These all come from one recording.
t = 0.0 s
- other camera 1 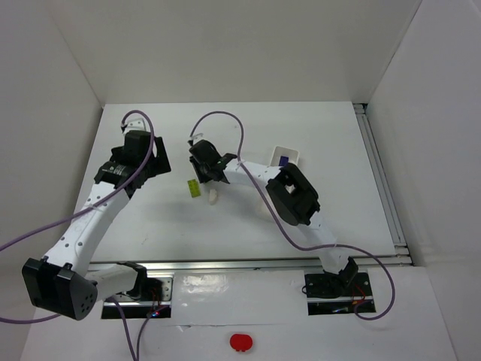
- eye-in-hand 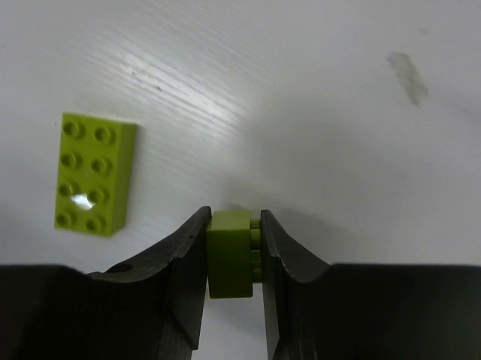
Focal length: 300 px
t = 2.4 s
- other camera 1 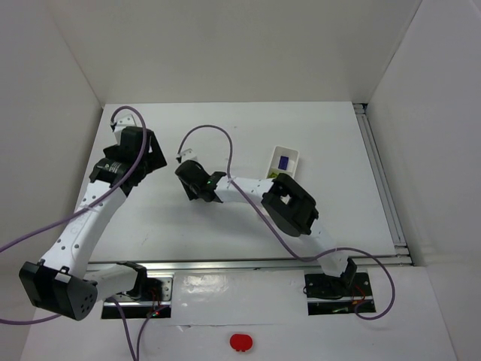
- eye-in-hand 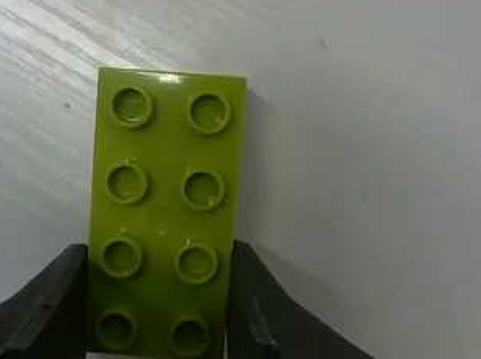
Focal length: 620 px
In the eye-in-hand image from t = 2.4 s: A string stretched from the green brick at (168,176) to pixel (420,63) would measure 6.9 cm.
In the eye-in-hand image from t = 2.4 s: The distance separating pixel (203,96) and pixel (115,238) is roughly 3.6 cm.
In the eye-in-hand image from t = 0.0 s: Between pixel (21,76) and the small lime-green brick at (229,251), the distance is 15.5 cm.
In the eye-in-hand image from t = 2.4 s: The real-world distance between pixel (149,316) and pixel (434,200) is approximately 7.6 cm.
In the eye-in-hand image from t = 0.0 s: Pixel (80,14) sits 15.9 cm from the camera.
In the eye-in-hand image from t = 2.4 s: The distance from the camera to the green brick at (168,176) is 13.2 cm.
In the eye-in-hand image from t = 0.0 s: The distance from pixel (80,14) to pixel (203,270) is 15.2 cm.
